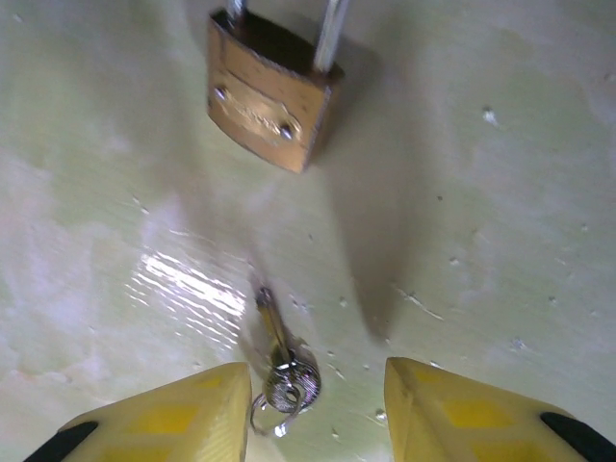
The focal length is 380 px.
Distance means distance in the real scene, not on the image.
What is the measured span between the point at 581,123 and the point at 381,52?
5.0 cm

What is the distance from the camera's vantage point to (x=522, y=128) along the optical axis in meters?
0.089

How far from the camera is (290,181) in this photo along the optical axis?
9.9cm

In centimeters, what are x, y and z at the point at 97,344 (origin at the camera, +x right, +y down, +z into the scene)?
(-6.5, 3.4, 11.3)

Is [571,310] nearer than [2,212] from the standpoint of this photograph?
Yes

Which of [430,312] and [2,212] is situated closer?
[430,312]

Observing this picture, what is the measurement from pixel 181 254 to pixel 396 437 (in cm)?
7.2

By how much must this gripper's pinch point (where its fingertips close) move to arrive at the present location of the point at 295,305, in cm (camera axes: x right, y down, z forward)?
(-0.6, -1.6, 0.9)

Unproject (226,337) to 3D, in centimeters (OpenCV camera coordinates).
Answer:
(-2.4, 3.0, 10.6)

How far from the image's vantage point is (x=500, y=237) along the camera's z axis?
0.300 ft

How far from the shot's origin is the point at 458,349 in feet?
0.312

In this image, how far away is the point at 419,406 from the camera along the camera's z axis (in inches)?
2.64

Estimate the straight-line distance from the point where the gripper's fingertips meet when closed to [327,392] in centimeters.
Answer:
1.2

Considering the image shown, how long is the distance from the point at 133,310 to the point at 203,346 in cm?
2.4

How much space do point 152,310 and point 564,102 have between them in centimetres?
12.0

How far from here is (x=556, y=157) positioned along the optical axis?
8.8cm

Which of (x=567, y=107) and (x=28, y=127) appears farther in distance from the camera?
(x=28, y=127)

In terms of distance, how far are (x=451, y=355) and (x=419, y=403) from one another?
0.105 ft

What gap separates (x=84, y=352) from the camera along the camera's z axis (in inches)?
4.50

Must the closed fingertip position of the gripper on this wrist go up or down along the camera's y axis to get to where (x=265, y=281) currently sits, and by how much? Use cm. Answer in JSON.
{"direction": "up", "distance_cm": 2.3}

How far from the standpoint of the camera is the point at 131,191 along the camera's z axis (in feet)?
0.353

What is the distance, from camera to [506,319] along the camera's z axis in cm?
9.2

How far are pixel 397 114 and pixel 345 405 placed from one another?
0.256 ft

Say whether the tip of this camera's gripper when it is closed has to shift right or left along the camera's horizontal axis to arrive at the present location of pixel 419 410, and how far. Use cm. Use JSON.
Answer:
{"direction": "right", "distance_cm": 1.8}

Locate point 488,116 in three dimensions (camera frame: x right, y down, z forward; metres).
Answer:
(0.043, -0.028, 0.090)
